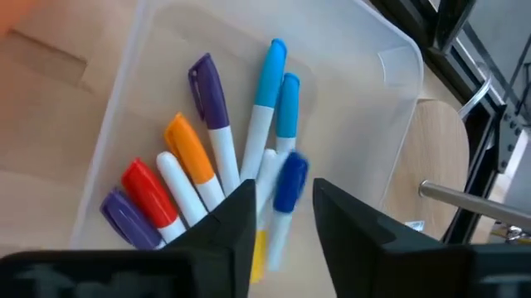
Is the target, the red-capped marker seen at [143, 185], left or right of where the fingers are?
left

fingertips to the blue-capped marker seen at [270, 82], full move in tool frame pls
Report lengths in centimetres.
0.8 centimetres to the left, 3.7 centimetres up and 6.1 centimetres forward

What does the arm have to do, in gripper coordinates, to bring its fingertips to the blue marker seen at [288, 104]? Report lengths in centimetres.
0.3 centimetres to the right, 2.4 centimetres up and 6.3 centimetres forward

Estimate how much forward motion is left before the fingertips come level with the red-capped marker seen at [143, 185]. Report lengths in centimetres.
~2.2 centimetres

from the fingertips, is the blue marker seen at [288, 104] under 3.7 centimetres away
nope

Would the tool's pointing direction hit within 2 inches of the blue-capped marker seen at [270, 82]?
yep

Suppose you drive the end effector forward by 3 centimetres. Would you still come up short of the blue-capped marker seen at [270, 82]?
yep

